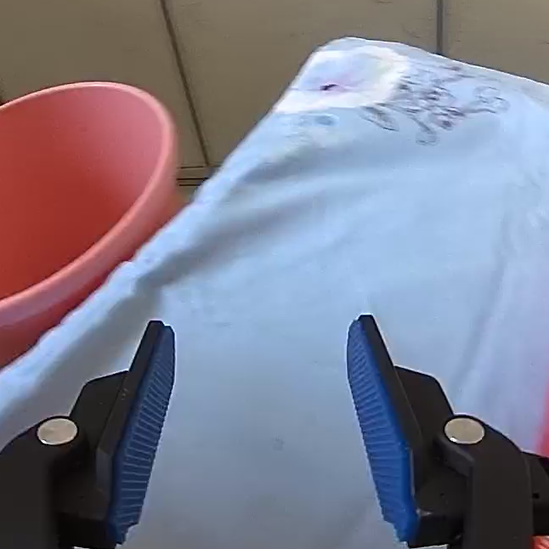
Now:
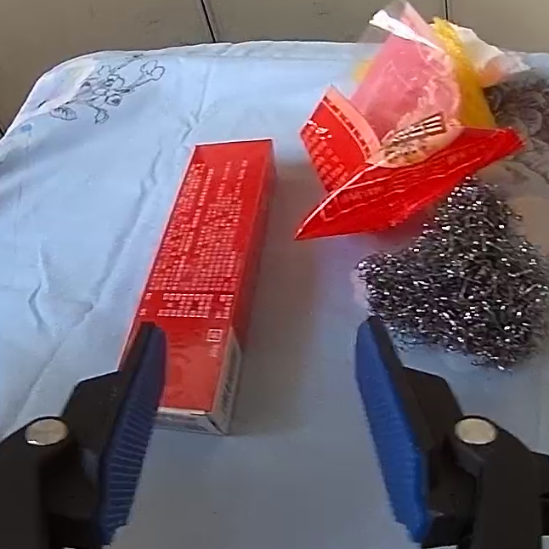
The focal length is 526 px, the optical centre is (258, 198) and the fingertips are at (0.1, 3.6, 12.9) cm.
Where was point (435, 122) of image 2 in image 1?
out of view
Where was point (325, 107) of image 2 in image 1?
out of view
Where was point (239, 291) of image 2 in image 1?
out of view
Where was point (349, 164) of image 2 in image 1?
out of view
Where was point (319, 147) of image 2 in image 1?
out of view
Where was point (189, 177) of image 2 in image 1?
out of view
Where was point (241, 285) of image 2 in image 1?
out of view
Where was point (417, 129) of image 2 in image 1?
out of view
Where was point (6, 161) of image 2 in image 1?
[300, 158]
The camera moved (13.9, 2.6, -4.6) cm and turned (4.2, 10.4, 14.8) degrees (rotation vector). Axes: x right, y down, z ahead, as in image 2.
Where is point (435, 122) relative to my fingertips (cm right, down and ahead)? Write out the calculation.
Same point in image 1: out of view, so can't triangulate
Depth ≈ 17.5 cm
Right of the camera ≈ 6.2 cm
Down from the camera ≈ -2.7 cm
Offset = (right, down, depth) - fingertips = (6.2, -2.7, 17.5) - (0.1, 3.6, 12.9) = (6.1, -6.3, 4.6) cm
Would the fingertips close on that exact spot? no
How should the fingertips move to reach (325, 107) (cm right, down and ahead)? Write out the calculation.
Same point in image 1: out of view, so can't triangulate
Depth ≈ 23.4 cm
Right of the camera = (x - centre x) * depth / focal length = (325 - 258) * 23.4 / 526 = 3.0 cm
Down from the camera = (y - centre y) * depth / focal length = (107 - 198) * 23.4 / 526 = -4.0 cm
Offset = (right, down, depth) - fingertips = (3.0, -4.0, 23.4) - (0.1, 3.6, 12.9) = (2.9, -7.6, 10.5) cm
Would the fingertips close on that exact spot? no
